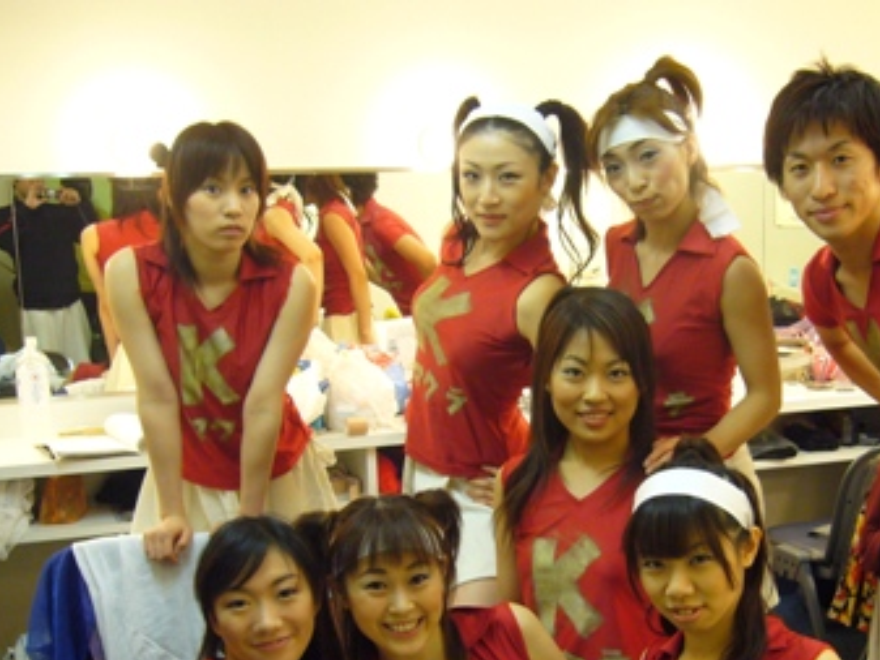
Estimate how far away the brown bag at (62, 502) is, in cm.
326.0
